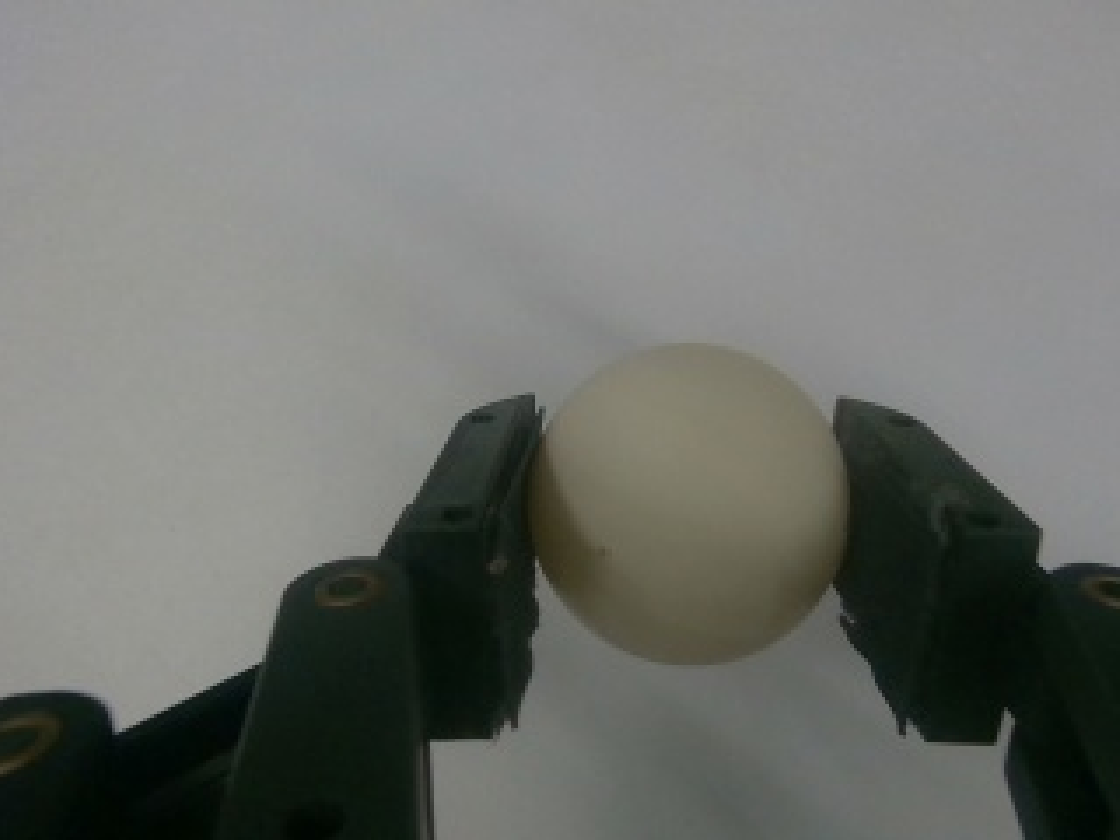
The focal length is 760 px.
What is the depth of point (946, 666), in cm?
7.5
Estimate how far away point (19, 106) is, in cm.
21.3
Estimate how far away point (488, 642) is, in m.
0.08
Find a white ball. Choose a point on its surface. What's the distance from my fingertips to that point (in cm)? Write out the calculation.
Where the fingertips would meet: pixel (668, 463), depth ≈ 11.2 cm
White ball: pixel (687, 498), depth ≈ 8.4 cm
Forward = object depth - fingertip depth = 8.4 - 11.2 = -2.8 cm
Right of the fingertips ≈ 0.0 cm
Down from the fingertips ≈ 0.2 cm
Distance = sqrt(forward^2 + right^2 + down^2) = sqrt((-2.8)^2 + 0.0^2 + 0.2^2) = 2.8 cm
